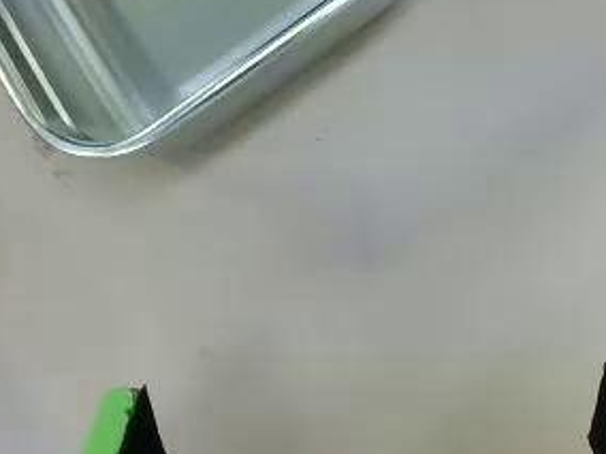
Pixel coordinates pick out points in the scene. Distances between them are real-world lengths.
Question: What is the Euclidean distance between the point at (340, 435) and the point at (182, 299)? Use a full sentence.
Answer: In the real scene, the point at (340, 435) and the point at (182, 299) are separated by 6.7 centimeters, point to point.

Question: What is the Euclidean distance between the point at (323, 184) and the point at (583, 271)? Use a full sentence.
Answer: In the real scene, the point at (323, 184) and the point at (583, 271) are separated by 8.5 centimeters, point to point.

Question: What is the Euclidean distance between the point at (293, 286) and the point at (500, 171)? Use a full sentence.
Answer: In the real scene, the point at (293, 286) and the point at (500, 171) are separated by 7.3 centimeters, point to point.

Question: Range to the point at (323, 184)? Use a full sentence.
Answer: The point at (323, 184) lies at roughly 24.1 centimeters from the camera.

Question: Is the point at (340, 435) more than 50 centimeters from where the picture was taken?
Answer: No

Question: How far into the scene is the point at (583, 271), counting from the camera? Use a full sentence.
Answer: Looking through the camera, the point at (583, 271) is about 22.5 centimeters away.

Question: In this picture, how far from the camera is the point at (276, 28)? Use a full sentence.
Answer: From the lens, the point at (276, 28) is about 24.4 centimeters away.

